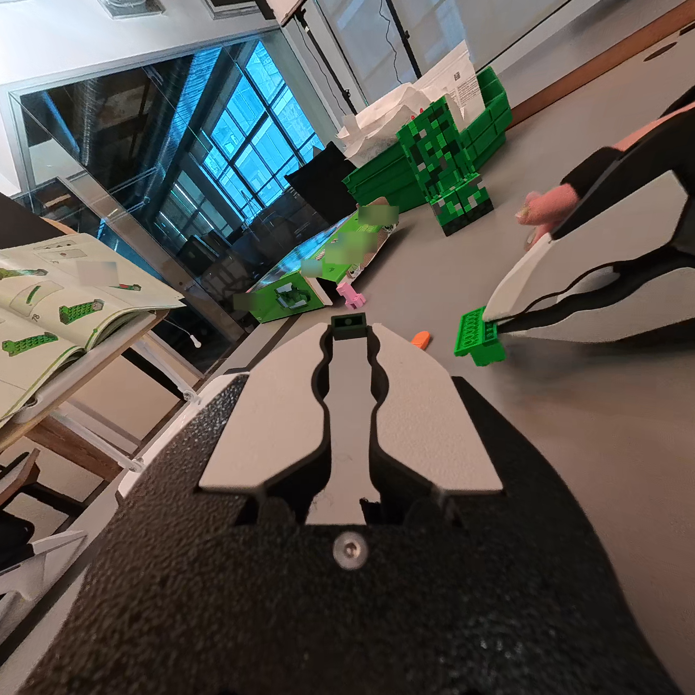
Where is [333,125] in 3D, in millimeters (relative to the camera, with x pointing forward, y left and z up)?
(3861, 185, 2936)

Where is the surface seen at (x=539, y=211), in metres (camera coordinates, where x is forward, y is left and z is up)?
(0.153, -0.101, 0.071)

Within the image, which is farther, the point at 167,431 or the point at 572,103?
the point at 572,103

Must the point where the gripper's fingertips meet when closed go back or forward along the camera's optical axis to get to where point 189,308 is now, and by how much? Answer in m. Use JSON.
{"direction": "forward", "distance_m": 3.593}

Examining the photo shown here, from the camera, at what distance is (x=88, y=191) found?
305.0cm

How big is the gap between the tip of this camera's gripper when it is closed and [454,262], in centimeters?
25.6

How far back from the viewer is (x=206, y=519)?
57mm

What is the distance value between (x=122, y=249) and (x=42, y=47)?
1.795 meters

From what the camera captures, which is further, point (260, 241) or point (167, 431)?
point (260, 241)

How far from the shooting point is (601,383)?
151 mm

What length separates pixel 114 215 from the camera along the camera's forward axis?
10.503 feet

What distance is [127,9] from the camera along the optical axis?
2.290 meters

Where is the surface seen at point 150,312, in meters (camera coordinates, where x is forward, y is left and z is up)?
(0.443, 0.300, 0.053)

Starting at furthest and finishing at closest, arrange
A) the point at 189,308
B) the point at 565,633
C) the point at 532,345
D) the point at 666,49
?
1. the point at 189,308
2. the point at 666,49
3. the point at 532,345
4. the point at 565,633

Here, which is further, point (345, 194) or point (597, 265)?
point (345, 194)

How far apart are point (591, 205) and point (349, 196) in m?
1.573

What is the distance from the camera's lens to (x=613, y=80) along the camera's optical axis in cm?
47.9

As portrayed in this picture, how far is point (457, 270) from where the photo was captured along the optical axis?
0.326 metres

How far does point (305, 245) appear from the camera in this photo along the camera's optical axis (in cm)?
65.2

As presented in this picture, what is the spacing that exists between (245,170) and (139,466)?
17.803 ft

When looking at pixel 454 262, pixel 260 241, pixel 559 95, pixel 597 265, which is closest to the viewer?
pixel 597 265

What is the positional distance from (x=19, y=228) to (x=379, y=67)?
443.1 centimetres

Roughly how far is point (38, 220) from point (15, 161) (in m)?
3.254

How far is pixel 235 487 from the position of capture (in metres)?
0.063

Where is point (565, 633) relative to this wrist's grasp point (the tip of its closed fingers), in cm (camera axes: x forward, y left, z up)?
(-10.3, -3.0, -4.9)

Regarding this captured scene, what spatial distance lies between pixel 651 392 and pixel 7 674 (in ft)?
1.813

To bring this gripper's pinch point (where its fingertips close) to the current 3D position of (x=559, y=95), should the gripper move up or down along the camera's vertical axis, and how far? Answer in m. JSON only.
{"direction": "up", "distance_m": 0.491}
